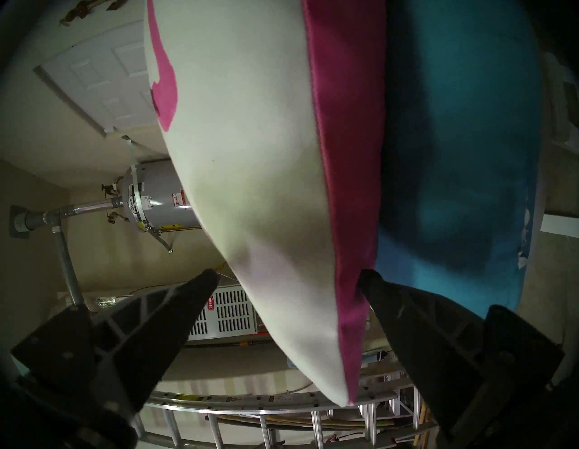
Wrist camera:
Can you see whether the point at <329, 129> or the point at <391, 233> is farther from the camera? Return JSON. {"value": "point at <391, 233>"}
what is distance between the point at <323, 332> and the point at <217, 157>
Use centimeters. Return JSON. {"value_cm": 9.5}
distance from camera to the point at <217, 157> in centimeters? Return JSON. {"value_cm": 9.2}
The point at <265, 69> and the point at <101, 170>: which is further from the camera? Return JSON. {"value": "point at <101, 170>"}
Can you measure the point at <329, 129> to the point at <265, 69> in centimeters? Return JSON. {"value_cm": 3.1}
